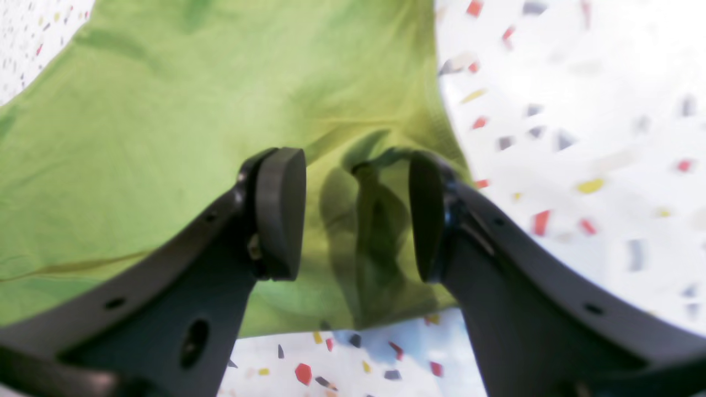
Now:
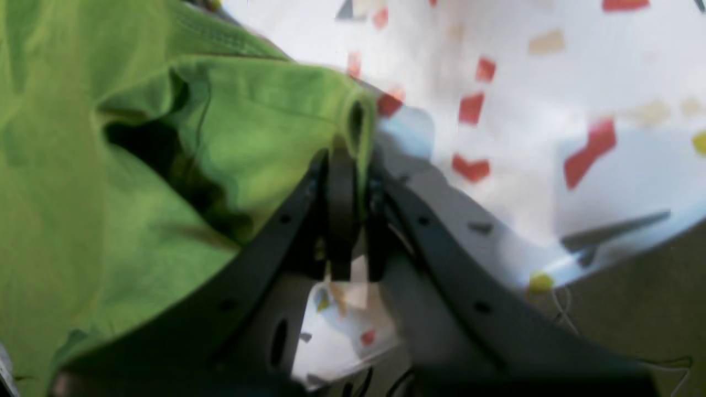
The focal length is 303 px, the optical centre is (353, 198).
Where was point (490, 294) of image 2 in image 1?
on the gripper
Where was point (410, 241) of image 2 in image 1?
on the gripper
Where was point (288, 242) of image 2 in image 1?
on the gripper
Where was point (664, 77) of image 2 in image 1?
out of view
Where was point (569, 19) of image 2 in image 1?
out of view
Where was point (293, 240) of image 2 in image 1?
on the gripper
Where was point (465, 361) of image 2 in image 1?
on the gripper
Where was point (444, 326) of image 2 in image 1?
on the gripper
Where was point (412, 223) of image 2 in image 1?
on the gripper
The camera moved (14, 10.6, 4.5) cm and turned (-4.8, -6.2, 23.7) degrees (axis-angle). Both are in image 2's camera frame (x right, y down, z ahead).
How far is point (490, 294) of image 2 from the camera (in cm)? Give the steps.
Match in image 1: it moves with the camera, so can't triangulate
Estimated depth ≈ 6.1 cm
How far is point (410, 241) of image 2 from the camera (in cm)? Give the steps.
Match in image 1: it moves with the camera, so can't triangulate
Estimated depth ≈ 7.6 cm
